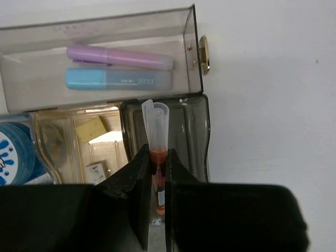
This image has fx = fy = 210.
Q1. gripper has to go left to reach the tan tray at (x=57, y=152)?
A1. Yes

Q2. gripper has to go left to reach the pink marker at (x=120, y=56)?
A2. Yes

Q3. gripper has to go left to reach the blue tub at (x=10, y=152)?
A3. Yes

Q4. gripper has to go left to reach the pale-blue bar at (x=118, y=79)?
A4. Yes

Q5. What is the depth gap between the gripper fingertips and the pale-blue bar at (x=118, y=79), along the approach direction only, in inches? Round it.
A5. Something like 4 inches.

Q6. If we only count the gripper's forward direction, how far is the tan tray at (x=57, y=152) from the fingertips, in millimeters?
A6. Close to 40 millimeters.

